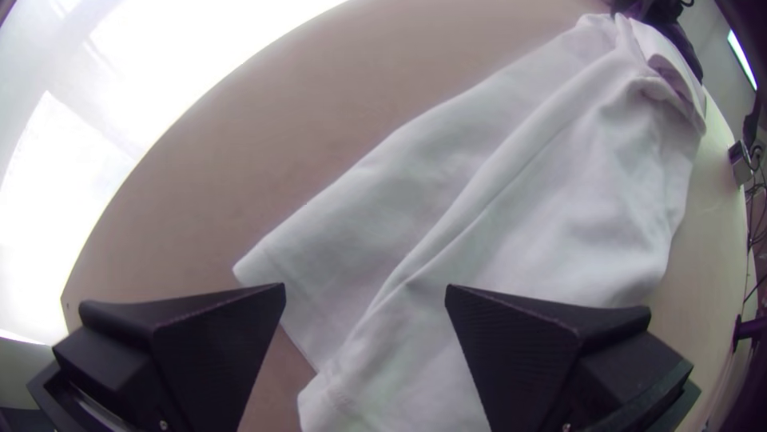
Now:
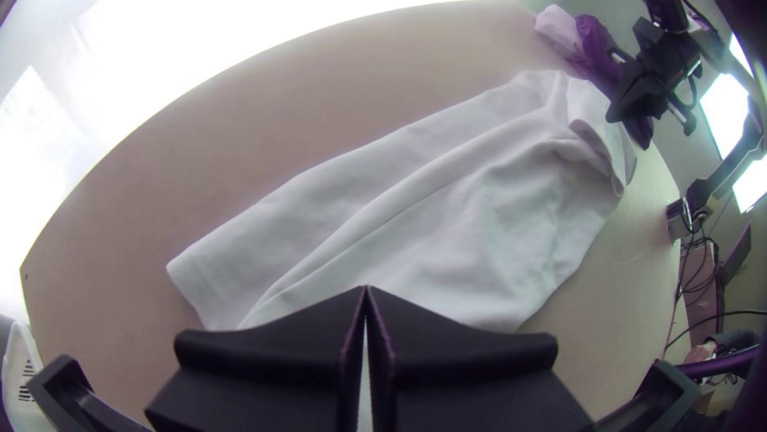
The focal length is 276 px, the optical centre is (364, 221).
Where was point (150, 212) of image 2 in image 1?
[203, 203]
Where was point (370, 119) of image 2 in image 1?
[461, 64]
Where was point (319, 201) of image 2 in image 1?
[432, 156]
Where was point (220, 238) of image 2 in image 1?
[306, 219]
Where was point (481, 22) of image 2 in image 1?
out of view
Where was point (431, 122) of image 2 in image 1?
[524, 64]
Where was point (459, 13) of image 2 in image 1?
out of view
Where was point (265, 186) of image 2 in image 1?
[357, 146]
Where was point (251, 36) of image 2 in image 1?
[292, 5]
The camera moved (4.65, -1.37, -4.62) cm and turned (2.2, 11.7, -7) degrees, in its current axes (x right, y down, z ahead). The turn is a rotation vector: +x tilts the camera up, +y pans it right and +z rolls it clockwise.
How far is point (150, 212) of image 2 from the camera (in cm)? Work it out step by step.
Match in image 1: (203, 203)
Lens distortion: too large to triangulate
Depth by eye ~ 18.7 cm
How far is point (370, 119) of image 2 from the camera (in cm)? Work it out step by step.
Match in image 1: (461, 64)
Lens distortion: too large to triangulate
Depth by eye ~ 24.8 cm
